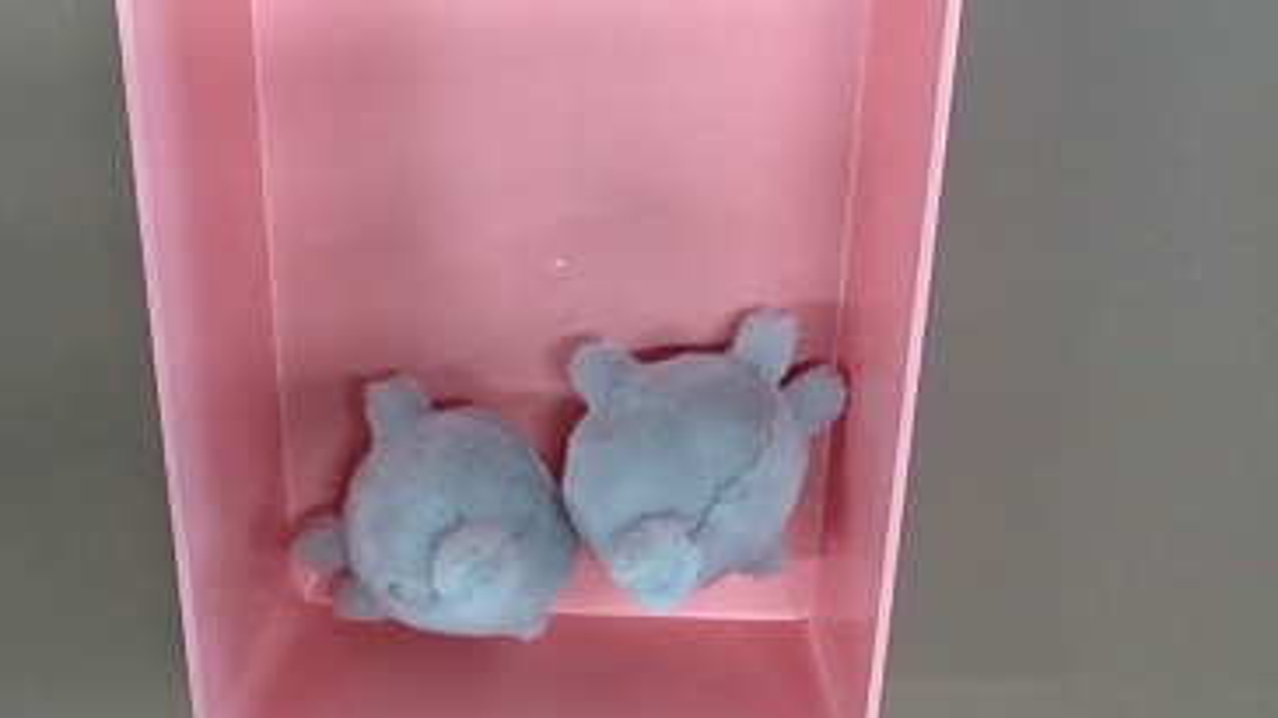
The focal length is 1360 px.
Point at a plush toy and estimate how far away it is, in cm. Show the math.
Pixel: (688, 457)
Edge pixels: (564, 490), (805, 444)
Apparent span = √((805 − 564)² + (490 − 444)²) = 245 px
True span ≈ 8.9 cm
Depth = focal length × true span / apparent span = 1360 × 8.9 / 245 = 49.4 cm
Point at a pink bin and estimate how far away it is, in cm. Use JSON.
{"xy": [498, 78], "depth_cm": 48.5}
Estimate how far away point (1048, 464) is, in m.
0.537
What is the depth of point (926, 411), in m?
0.530
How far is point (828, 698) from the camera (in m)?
0.524
